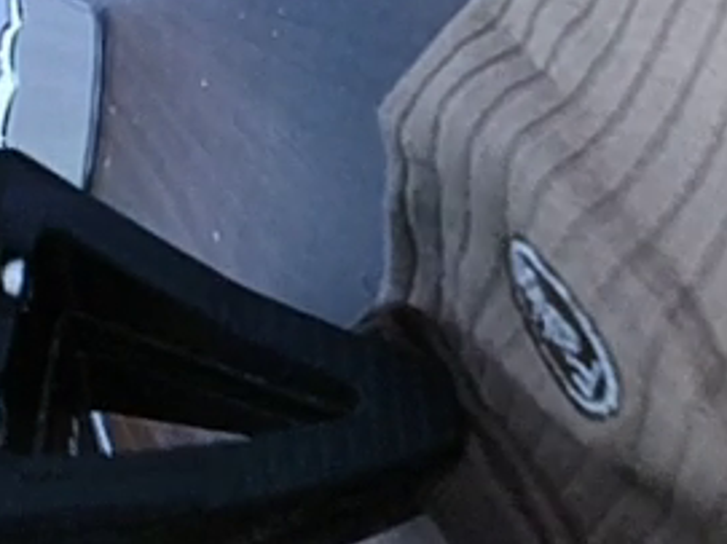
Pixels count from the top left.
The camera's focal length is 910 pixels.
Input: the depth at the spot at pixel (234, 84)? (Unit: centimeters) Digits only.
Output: 23.5
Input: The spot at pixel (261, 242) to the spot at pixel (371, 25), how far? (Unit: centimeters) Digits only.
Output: 6.5
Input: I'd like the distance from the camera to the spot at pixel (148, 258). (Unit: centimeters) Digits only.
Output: 12.6
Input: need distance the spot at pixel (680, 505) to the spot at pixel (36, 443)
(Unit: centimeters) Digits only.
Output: 8.1
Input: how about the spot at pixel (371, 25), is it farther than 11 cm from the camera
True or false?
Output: True.
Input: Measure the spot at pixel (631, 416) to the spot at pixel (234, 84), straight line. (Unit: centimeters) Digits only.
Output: 16.7
